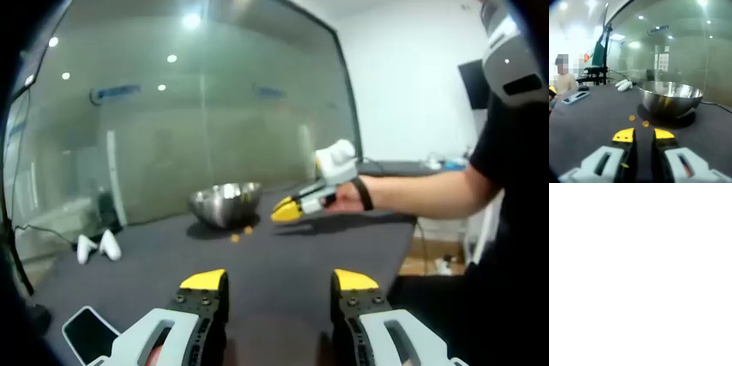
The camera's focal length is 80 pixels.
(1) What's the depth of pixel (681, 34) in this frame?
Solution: 41cm.
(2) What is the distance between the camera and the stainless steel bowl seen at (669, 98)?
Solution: 14cm.
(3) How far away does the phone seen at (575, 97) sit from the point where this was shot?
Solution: 30cm.
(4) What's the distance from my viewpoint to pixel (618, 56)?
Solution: 112cm.
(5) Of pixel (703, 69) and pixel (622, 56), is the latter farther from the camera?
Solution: Yes.
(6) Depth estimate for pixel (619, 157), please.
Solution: 5cm.
